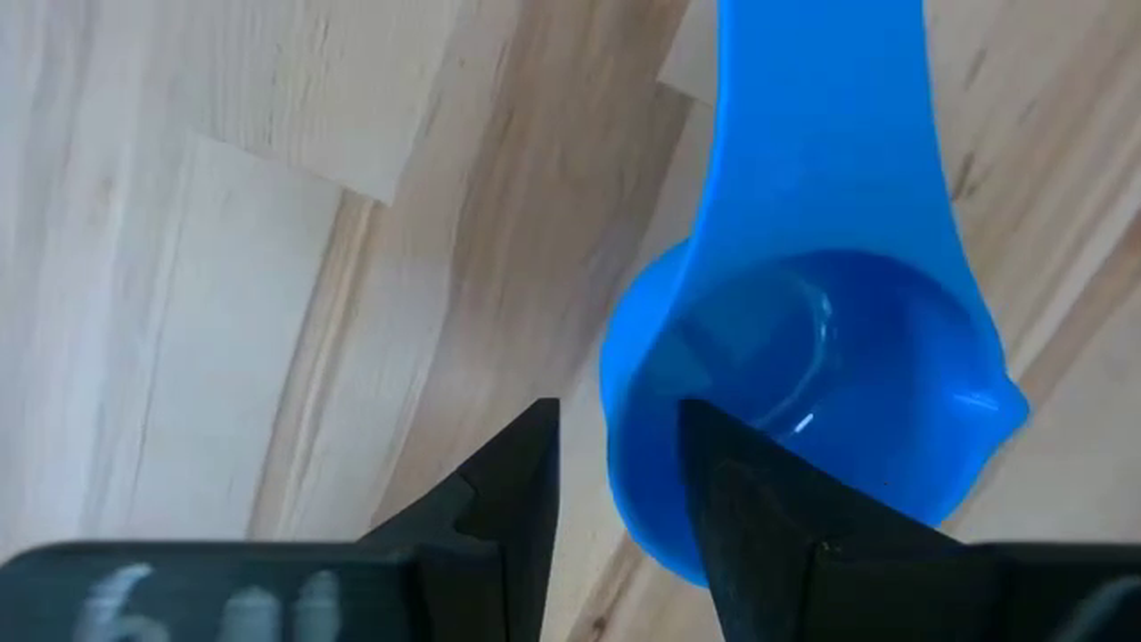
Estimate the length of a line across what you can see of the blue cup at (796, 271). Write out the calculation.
Physical size ≈ 7.0 cm
Endpoints: (611, 320), (957, 230)
Apparent size = √((957 - 611)² + (320 - 230)²) = 358 px
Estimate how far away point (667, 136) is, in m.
0.132
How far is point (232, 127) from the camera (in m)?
0.122
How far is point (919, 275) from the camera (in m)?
0.101
